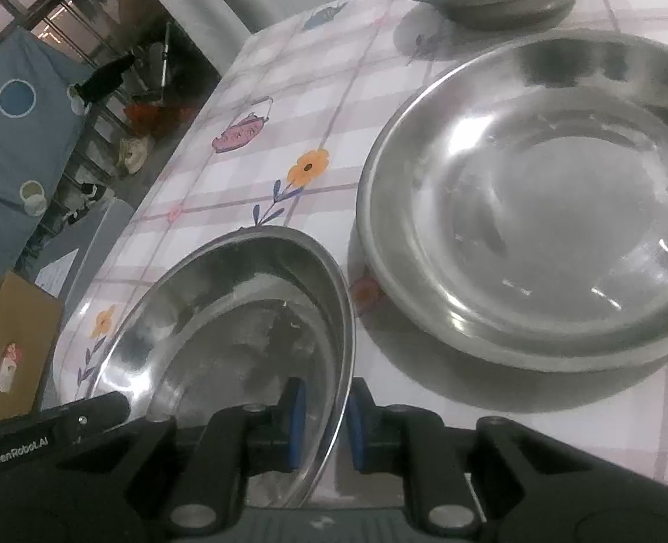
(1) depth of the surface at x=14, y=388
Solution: ~49.4 centimetres
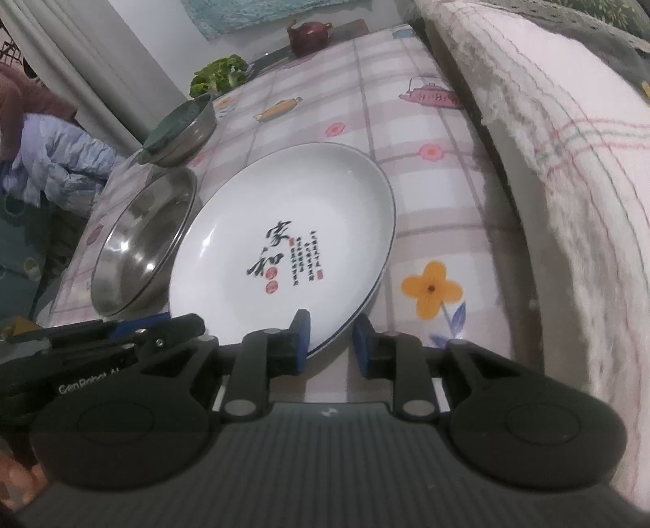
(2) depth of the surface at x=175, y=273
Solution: ~20.7 centimetres
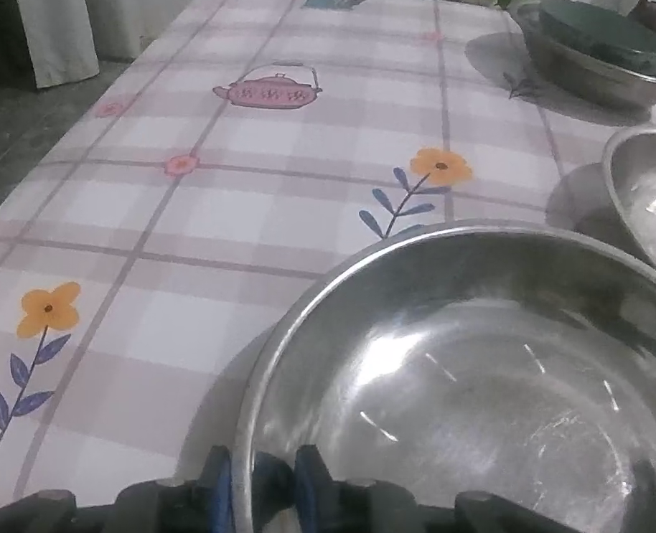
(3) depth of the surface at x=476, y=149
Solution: ~31.9 centimetres
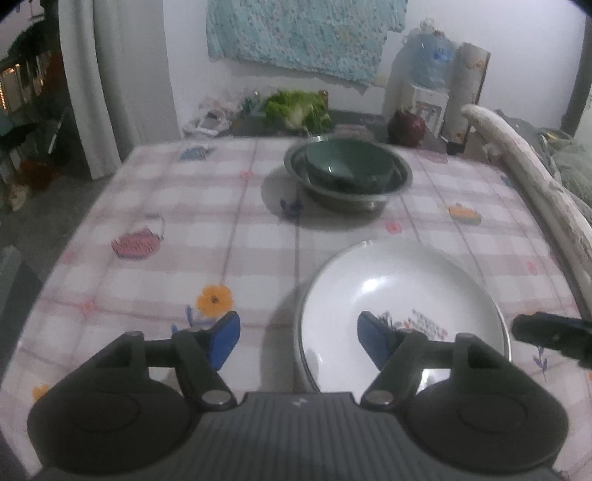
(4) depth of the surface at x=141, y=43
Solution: ~101.9 centimetres
